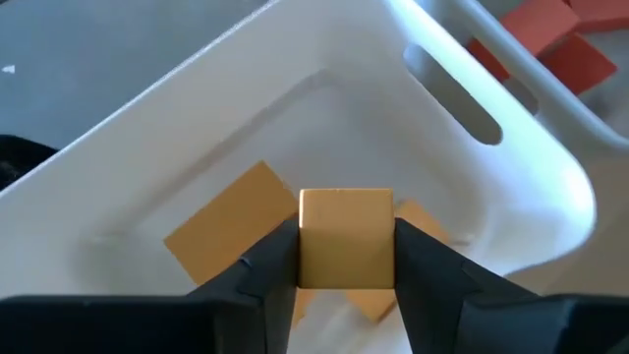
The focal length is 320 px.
> Which half of the photo should I crop off to keep the orange block at column 580, row 65, right or left?
left
> Would packing the orange block at column 580, row 65 away shrink the tally of items left of the gripper in the camera's view?
no
